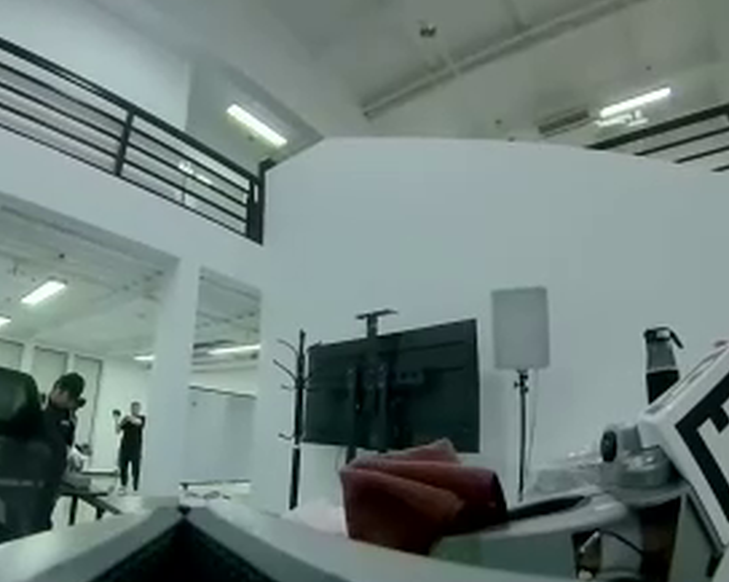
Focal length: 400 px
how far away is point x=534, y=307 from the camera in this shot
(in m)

2.102 m, roughly.

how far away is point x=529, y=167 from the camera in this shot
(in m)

2.754 m, roughly.

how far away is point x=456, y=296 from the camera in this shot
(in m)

2.736 m, roughly.

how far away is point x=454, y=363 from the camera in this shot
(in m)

2.276 m, roughly.

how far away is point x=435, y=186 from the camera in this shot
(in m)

3.057 m, roughly.

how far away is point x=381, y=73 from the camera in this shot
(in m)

5.967 m, roughly.

